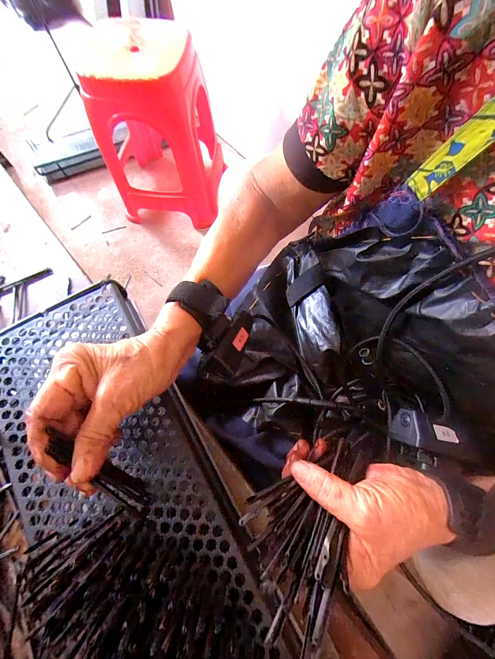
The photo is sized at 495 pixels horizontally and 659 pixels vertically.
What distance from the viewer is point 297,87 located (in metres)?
0.666

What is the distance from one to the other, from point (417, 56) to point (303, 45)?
1.745 feet

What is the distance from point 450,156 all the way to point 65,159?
1507 millimetres

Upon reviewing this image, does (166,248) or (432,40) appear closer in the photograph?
(432,40)

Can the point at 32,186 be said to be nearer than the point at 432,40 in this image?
No

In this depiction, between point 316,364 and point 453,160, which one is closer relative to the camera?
point 453,160

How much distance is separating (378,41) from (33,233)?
498 millimetres

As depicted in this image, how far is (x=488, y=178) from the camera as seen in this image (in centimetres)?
15.8

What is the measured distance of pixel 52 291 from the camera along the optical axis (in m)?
0.386

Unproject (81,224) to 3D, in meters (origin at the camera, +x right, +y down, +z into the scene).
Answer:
(-0.708, -0.450, 1.103)

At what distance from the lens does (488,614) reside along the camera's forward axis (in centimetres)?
20.6

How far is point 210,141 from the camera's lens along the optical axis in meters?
1.164

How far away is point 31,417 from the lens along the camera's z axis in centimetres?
15.5

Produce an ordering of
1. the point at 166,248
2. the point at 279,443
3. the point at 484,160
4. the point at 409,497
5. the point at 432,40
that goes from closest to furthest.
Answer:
1. the point at 432,40
2. the point at 484,160
3. the point at 409,497
4. the point at 279,443
5. the point at 166,248

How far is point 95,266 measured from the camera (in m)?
1.037

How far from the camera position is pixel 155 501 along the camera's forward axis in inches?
8.39

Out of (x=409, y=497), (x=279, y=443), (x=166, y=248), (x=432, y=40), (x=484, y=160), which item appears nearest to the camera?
(x=432, y=40)

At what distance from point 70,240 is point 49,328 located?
101.6 centimetres

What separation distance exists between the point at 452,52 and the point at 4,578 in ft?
1.779

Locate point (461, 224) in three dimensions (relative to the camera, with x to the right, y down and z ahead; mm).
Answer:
(151, -74, 182)

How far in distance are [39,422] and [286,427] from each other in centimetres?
25.9

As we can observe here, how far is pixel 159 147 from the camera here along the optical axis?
1.243m

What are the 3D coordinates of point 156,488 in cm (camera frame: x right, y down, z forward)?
(-7.6, 13.3, 21.5)
